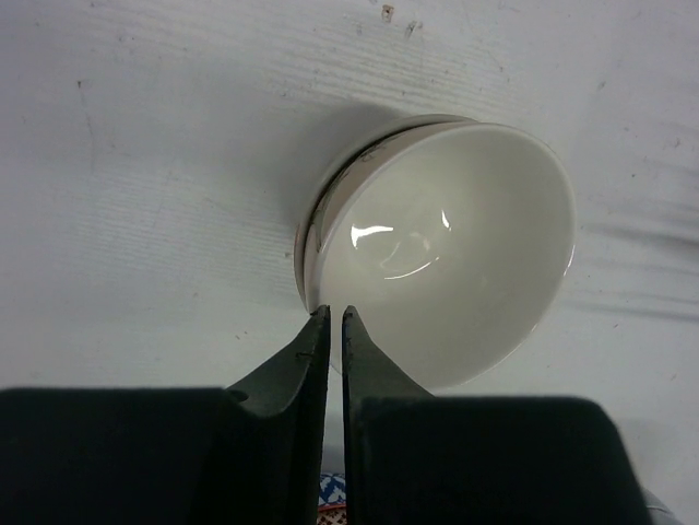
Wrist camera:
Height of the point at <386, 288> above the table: 1.0 inches
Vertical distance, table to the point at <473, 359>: 3.2 inches
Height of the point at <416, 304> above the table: 1.5 inches
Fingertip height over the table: 4.0 inches
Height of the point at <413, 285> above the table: 1.1 inches
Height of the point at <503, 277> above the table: 2.5 inches
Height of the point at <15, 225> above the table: 0.0 inches
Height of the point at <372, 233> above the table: 0.6 inches
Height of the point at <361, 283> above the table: 0.9 inches
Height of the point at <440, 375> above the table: 3.2 inches
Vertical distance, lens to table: 8.9 inches
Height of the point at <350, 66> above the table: 0.0 inches
